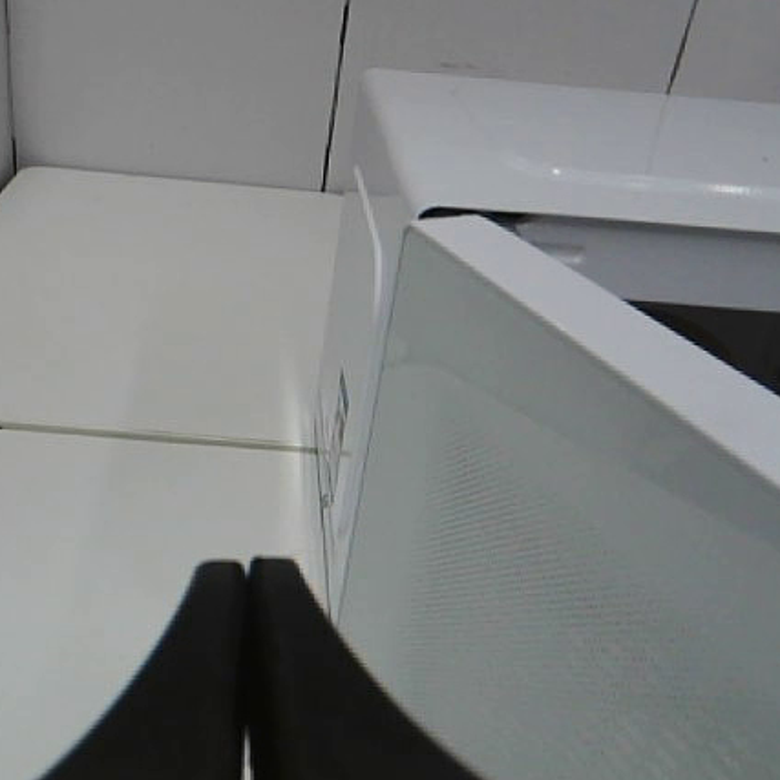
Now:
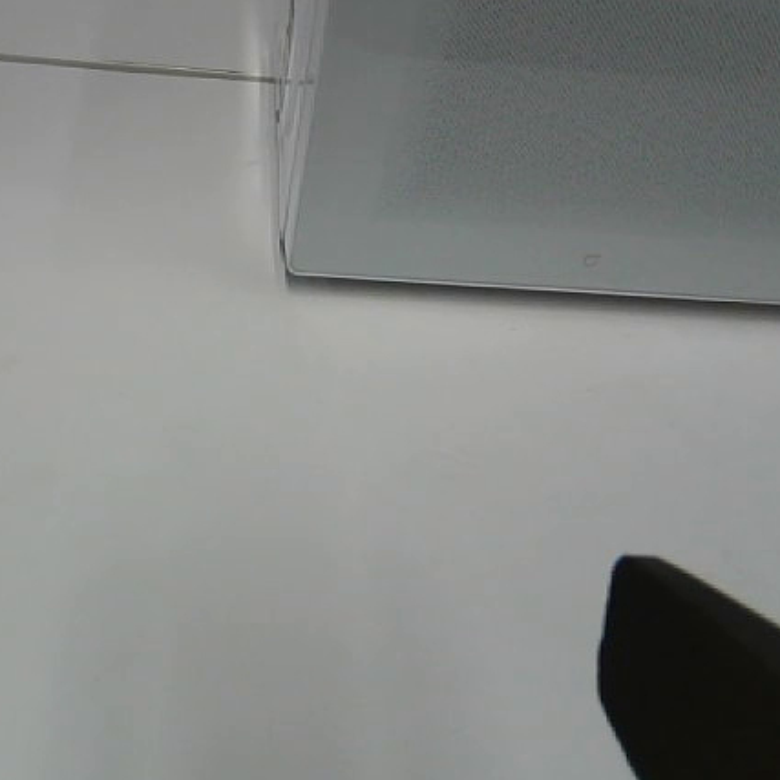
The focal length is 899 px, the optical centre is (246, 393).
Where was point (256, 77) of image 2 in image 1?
[297, 447]
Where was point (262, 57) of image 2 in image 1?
[302, 423]
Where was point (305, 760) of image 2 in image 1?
out of view
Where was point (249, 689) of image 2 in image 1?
out of view
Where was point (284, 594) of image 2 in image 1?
out of view
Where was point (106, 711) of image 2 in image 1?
out of view
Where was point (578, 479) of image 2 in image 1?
out of view
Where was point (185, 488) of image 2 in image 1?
out of view
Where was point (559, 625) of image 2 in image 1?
out of view
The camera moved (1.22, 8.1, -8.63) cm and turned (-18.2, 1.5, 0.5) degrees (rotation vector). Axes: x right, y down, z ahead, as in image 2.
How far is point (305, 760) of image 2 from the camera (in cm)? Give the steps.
Same point in image 1: out of view, so can't triangulate
Depth: about 35.1 cm
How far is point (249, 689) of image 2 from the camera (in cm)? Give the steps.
Same point in image 1: out of view, so can't triangulate
Depth: about 36.9 cm
